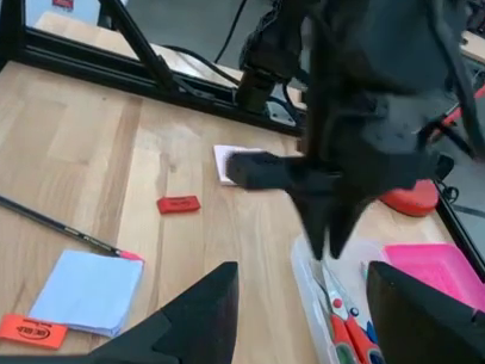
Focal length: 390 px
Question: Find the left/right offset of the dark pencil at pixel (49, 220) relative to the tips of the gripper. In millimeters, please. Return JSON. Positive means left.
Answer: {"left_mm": 227}

